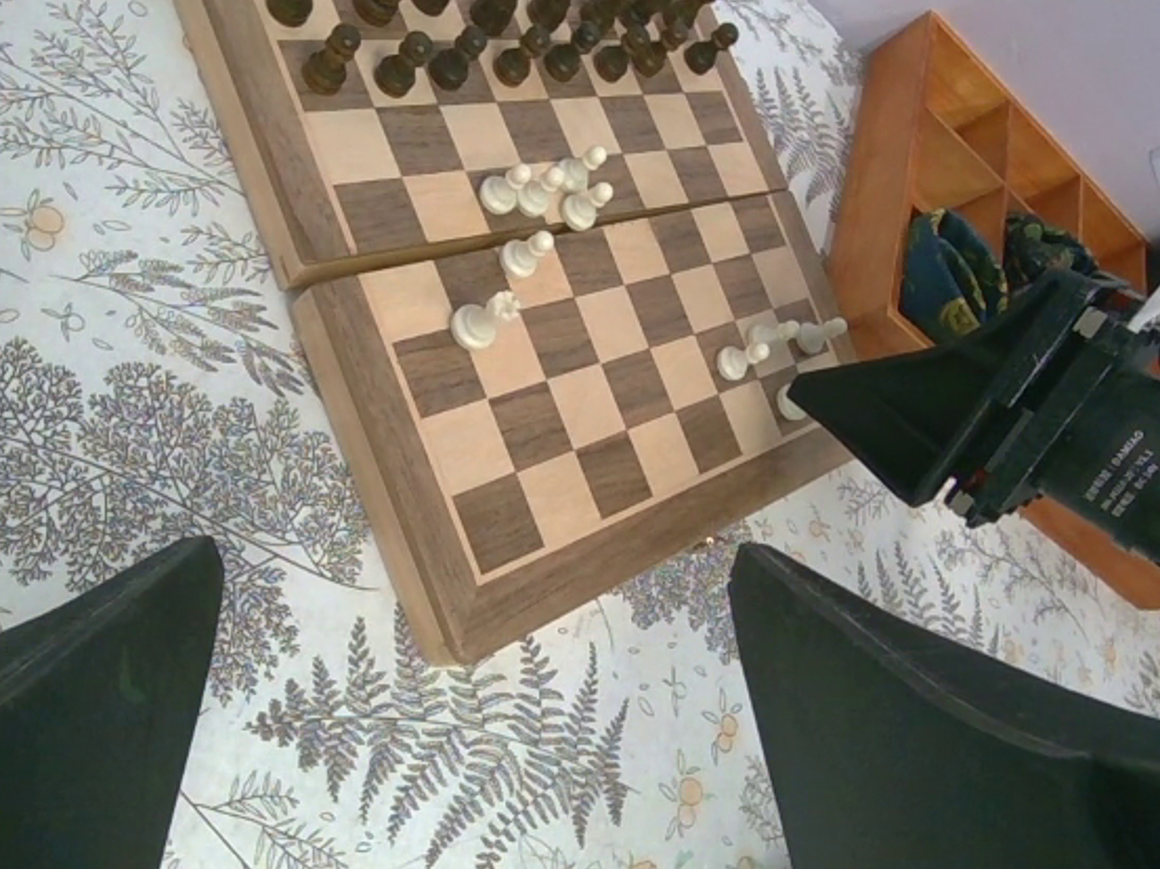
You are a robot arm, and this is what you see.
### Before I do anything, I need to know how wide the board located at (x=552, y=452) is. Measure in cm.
About 13 cm.

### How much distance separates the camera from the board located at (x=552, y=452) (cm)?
About 35 cm.

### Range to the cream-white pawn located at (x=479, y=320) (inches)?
About 14 in.

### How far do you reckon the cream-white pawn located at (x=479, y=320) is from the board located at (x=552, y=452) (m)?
About 0.06 m.

